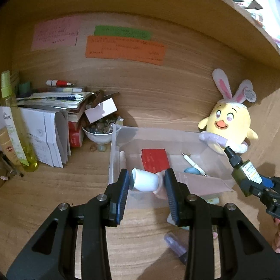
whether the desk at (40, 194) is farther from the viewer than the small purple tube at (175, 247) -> Yes
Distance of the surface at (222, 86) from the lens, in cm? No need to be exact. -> 34 centimetres
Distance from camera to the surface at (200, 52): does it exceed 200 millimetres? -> Yes
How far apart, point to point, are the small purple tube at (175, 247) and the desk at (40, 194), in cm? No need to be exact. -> 26 centimetres
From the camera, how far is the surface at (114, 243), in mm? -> 157 millimetres
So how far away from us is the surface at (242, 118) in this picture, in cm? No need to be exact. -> 30 centimetres
